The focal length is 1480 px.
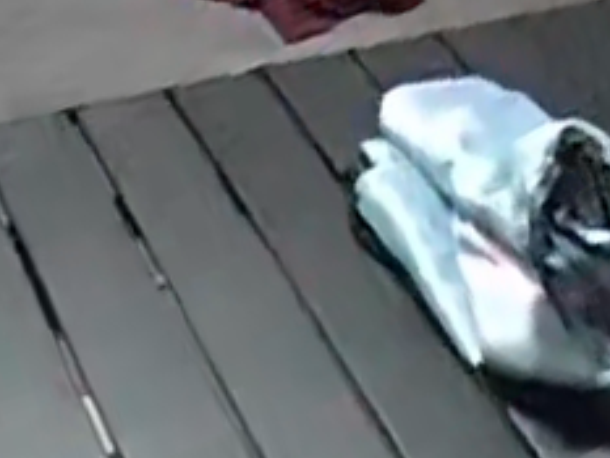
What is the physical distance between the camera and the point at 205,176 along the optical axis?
810 mm

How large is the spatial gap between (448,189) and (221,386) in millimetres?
151

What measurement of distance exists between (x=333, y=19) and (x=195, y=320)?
1119 millimetres

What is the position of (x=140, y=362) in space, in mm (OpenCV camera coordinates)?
(-78, 63, 697)

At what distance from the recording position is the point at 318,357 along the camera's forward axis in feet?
2.338

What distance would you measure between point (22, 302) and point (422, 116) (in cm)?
22.9

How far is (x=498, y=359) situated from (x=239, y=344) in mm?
126

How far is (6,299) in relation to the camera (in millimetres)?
718

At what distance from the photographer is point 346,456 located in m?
0.663

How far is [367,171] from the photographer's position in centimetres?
76.6

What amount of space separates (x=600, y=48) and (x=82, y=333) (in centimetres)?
38.8

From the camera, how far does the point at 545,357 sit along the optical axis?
2.175 ft

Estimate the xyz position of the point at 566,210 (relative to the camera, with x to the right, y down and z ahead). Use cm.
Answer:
(11.2, -0.8, 63.9)

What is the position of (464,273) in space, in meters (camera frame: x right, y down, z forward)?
(0.077, 0.022, 0.717)

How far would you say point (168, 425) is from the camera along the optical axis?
0.670 metres

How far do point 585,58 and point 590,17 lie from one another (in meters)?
0.025

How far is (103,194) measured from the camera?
78.8 centimetres

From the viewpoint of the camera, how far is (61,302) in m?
0.719
